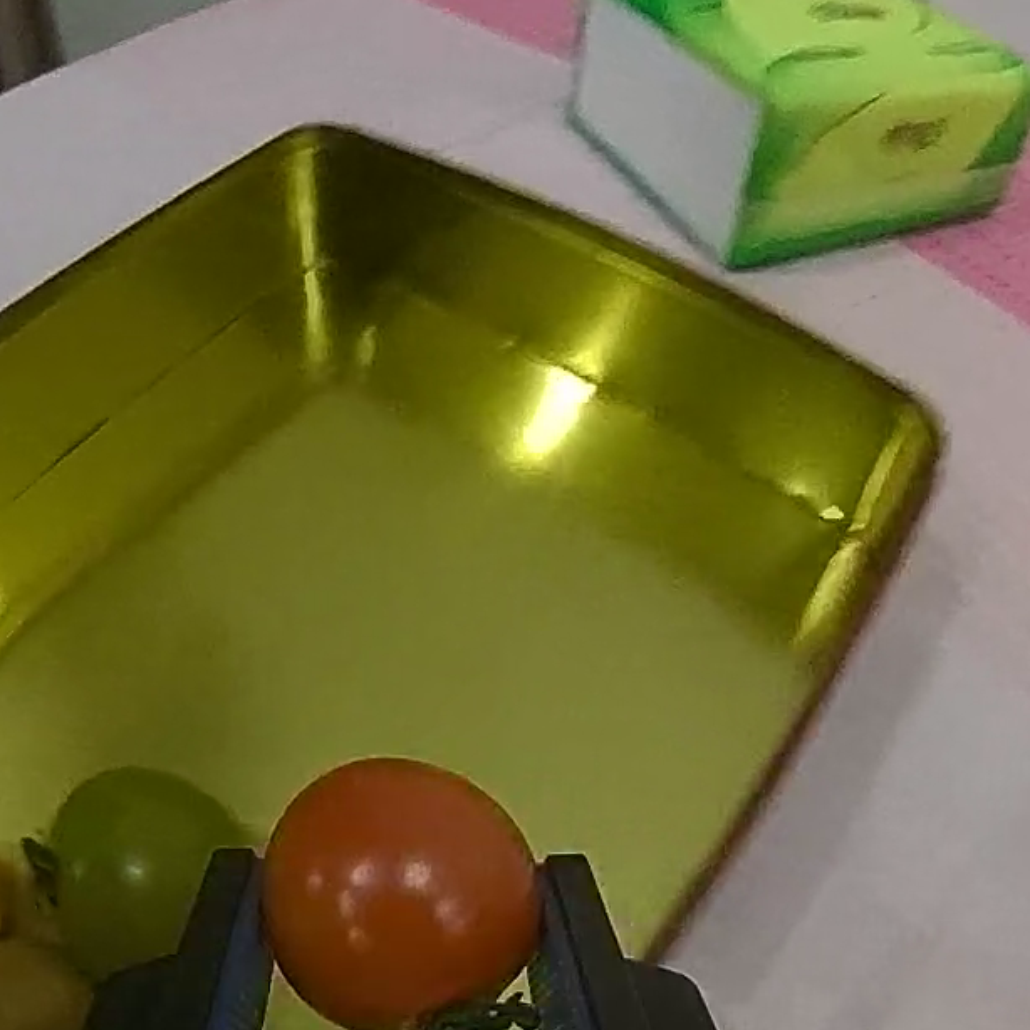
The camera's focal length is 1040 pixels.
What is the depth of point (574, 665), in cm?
21.0
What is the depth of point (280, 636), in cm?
21.4
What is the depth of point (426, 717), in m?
0.204
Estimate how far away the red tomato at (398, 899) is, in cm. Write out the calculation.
True size ≈ 2.8 cm
Edges: (338, 769), (448, 1005)
Size in pixels = √((448 − 338)² + (1005 − 769)²) = 260 px
Distance = focal length × true size / size in pixels = 1040 × 2.8 / 260 = 11.2 cm
